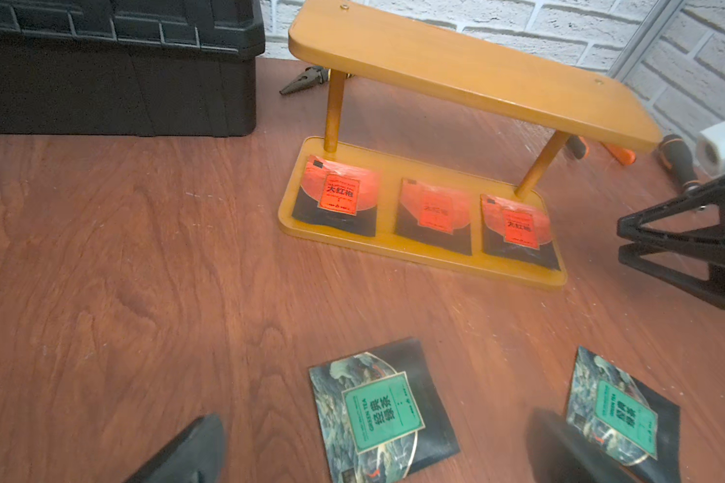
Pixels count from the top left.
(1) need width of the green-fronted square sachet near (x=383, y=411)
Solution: 4.9 cm
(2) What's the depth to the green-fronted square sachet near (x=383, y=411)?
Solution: I'd estimate 23.3 cm.
